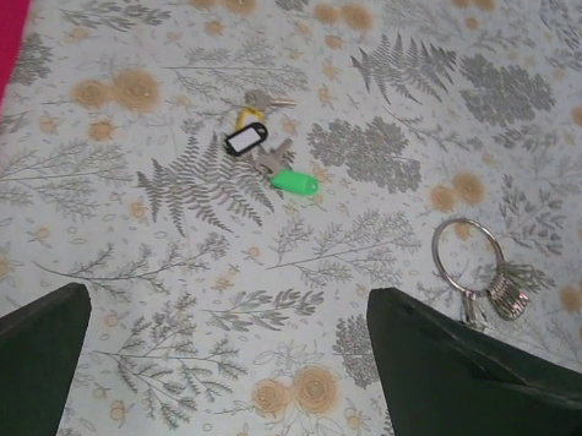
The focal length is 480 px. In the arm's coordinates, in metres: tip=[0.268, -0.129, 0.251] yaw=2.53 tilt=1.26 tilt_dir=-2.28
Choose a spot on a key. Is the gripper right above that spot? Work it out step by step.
Key: at (255, 98)
Where the gripper would land: (141, 372)
Gap right in the image: about 0.093 m
Gap up in the image: about 0.268 m
Image right, in the arm's axes = (cos(yaw), sin(yaw)) = (cos(2.53), sin(2.53)) = (-0.819, 0.574)
Image up, in the arm's axes = (-sin(yaw), cos(yaw)) = (-0.574, -0.819)
Move = gap right * image right + gap up * image up = 0.093 * (-0.819, 0.574) + 0.268 * (-0.574, -0.819) = (-0.230, -0.166) m
New position = tip + move = (0.268, -0.129) + (-0.230, -0.166) = (0.038, -0.295) m
Length of the move = sqrt((-0.230)^2 + (-0.166)^2) = 0.284 m
Lined up (within 0.02 m)? 0.284 >= 0.02, so no
